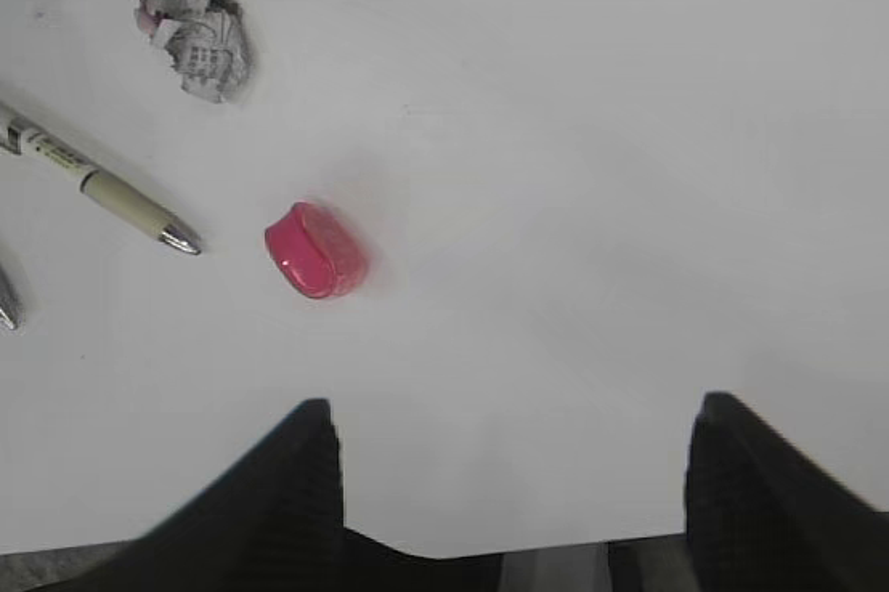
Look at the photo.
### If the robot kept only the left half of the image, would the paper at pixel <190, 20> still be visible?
yes

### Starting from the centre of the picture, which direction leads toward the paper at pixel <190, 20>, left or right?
left

